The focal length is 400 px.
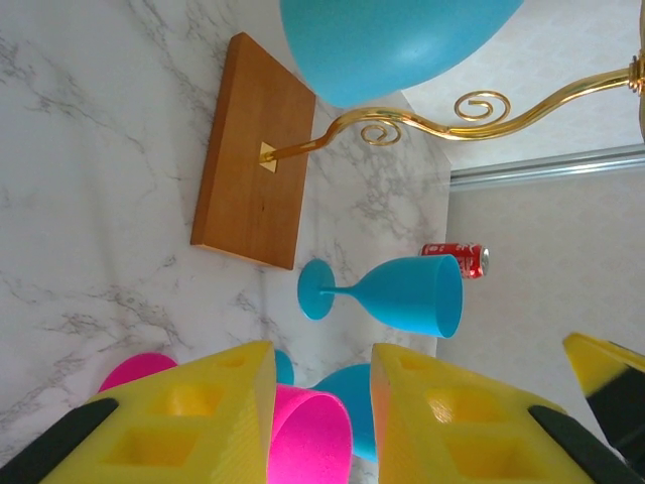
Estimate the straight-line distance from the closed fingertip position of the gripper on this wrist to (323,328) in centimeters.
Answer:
41.1

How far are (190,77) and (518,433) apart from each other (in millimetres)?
372

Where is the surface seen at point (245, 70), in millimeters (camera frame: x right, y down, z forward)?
(-73, -164, 378)

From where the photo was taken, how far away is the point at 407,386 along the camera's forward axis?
2.71 inches

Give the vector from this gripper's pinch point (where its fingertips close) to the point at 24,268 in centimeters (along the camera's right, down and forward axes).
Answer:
(-18.8, -1.2, 15.1)

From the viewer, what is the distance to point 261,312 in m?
0.412

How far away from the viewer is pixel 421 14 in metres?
0.160

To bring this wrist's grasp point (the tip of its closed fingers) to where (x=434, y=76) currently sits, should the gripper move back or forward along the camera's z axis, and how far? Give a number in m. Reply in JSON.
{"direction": "forward", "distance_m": 0.097}

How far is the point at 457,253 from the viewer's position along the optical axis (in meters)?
0.699

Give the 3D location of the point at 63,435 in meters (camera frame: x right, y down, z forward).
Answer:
(-0.036, 0.027, 0.055)

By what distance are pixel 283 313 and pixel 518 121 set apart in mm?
294

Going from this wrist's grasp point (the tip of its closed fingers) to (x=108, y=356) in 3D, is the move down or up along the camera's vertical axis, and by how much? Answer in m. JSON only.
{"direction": "down", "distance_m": 0.055}

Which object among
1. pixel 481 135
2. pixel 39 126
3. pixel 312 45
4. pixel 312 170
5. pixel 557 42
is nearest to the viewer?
pixel 312 45

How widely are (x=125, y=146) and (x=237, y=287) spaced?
16.1cm

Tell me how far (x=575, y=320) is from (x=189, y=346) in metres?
0.714

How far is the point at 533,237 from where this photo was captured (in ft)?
2.716

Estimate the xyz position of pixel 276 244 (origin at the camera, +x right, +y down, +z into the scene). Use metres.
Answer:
(-0.046, 0.004, 0.405)

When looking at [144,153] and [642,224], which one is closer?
[144,153]

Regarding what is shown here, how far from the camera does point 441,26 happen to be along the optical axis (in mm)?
162

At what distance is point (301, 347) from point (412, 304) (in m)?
0.155

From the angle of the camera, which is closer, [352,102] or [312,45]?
[312,45]

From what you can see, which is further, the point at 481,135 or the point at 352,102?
the point at 481,135

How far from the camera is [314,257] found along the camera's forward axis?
0.490m

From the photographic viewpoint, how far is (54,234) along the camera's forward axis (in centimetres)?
26.0

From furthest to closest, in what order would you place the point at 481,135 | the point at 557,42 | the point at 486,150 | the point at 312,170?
the point at 486,150 → the point at 557,42 → the point at 312,170 → the point at 481,135

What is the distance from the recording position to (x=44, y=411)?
252 mm

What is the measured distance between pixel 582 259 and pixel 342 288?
568 millimetres
